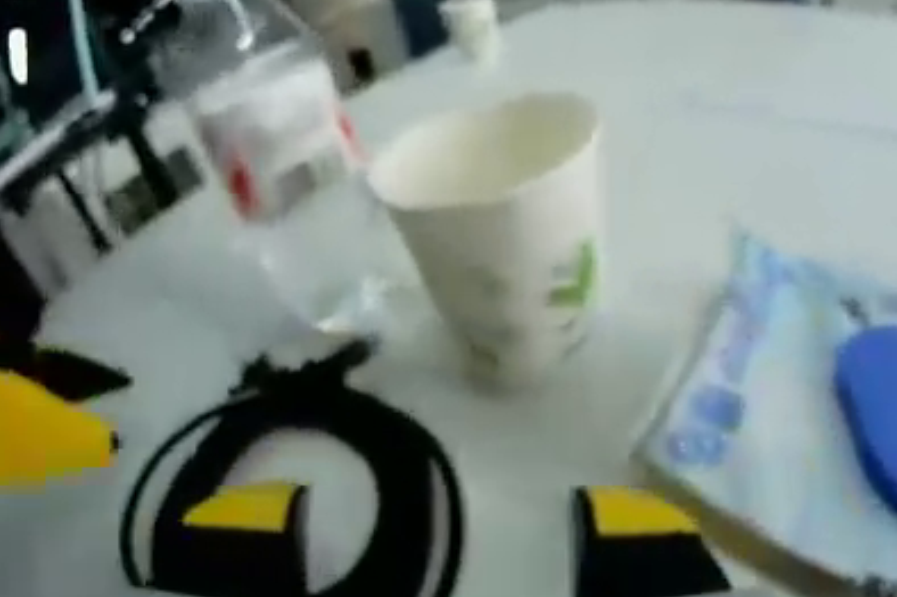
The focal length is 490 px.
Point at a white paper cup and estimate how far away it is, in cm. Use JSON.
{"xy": [492, 244], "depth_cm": 11.4}
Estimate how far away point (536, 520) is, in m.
0.121
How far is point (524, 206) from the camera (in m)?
0.108
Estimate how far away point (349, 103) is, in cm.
59.6
